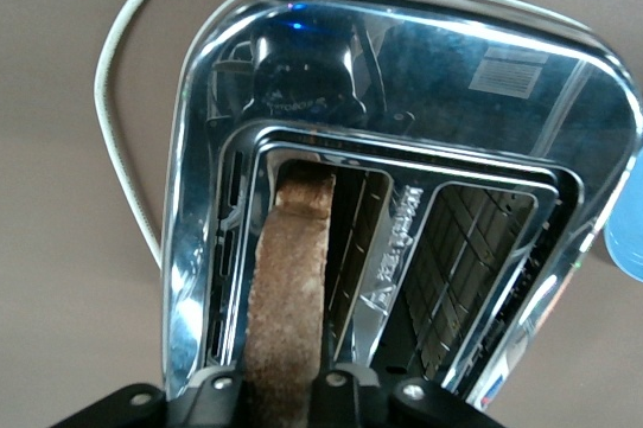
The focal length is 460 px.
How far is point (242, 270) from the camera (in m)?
0.161
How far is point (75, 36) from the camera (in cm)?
29.1
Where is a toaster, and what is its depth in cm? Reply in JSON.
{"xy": [412, 37], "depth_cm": 12.2}
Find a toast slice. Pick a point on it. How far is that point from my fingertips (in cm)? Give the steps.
Where the fingertips would meet: pixel (291, 346), depth ≈ 16.4 cm
Toast slice: pixel (290, 286), depth ≈ 12.3 cm
Ahead = object depth - fingertip depth = 12.3 - 16.4 = -4.1 cm
Right of the fingertips ≈ 0.2 cm
Down from the fingertips ≈ -3.2 cm
Straight-line distance = √(ahead² + right² + down²) = √((-4.1)² + 0.2² + (-3.2)²) = 5.2 cm
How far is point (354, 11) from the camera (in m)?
0.119
